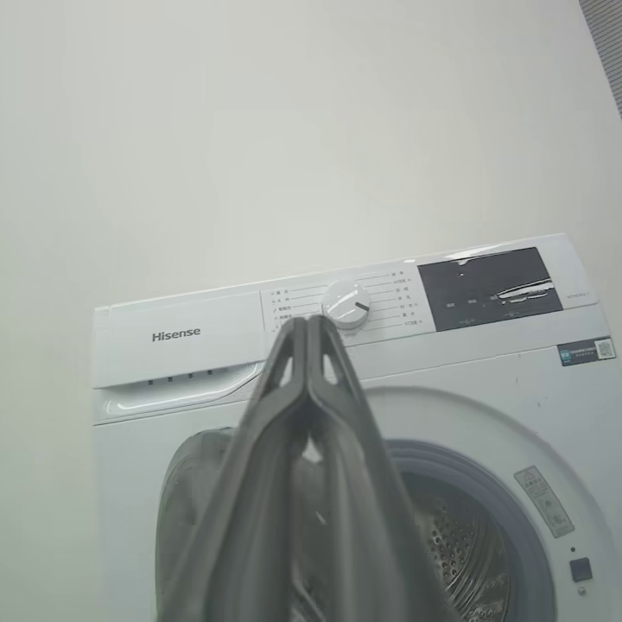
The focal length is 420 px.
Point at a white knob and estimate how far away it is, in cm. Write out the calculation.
Position in the image: (347, 301)
Edges: (322, 305), (370, 305)
Span in the image = 370 - 322 = 48 px
True span ≈ 5.5 cm
Distance from the camera = focal length * true span / span in the image = 420 * 5.5 / 48 = 48.1 cm
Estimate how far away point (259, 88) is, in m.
1.23
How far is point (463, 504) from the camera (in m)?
0.47
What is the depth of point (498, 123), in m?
1.21
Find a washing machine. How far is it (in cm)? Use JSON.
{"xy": [485, 352], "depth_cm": 48.1}
